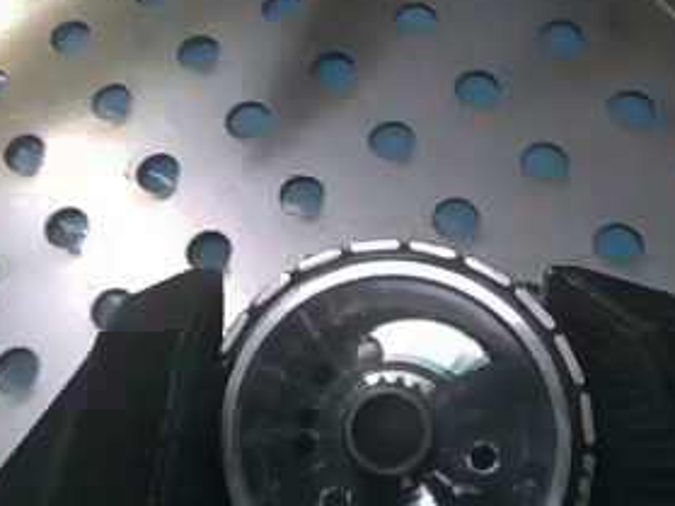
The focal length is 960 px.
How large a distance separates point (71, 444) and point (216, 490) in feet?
0.097

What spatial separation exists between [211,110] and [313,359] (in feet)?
0.165

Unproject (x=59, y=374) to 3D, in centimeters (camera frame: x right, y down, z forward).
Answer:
(-3.6, 1.6, 12.1)

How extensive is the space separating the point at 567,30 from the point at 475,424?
6.8 cm

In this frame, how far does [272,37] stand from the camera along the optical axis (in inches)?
5.57

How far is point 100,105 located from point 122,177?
1.4 cm

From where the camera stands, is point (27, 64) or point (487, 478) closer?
point (487, 478)

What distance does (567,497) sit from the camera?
0.307ft

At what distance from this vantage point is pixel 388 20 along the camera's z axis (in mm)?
141

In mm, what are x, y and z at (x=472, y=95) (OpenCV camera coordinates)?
(19, -22, 135)

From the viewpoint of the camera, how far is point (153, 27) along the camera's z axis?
14.4 cm

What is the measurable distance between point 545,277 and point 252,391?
0.040 meters

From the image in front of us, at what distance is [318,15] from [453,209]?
3.9 centimetres

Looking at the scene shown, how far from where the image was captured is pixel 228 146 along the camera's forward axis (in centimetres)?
13.4

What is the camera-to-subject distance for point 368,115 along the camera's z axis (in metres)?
0.134

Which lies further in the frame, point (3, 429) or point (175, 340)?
point (3, 429)

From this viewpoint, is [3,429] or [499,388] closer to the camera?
[499,388]

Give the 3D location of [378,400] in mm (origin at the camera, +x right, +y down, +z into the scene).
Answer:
(4, 15, 97)

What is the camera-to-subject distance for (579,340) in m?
0.107

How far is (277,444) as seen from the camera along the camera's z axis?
3.87 inches

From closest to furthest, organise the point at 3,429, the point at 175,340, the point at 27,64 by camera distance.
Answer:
the point at 175,340 → the point at 3,429 → the point at 27,64

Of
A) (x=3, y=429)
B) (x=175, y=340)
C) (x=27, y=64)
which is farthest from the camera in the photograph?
(x=27, y=64)

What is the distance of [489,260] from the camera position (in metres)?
0.120
